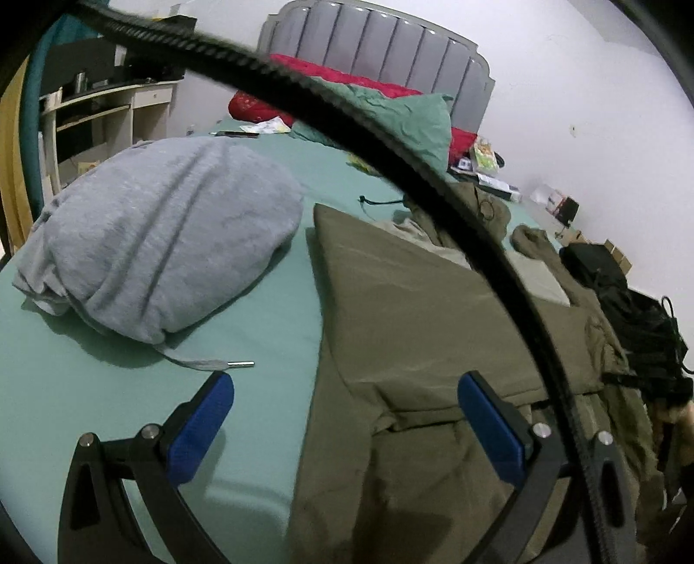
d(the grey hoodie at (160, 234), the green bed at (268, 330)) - 12.6cm
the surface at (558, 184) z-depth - 165.8cm
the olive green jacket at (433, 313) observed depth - 28.3cm
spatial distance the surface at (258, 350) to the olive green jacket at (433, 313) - 18.7cm
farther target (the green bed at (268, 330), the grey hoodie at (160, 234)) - the green bed
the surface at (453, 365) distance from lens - 22.7cm
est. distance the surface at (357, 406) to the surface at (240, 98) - 127.3cm
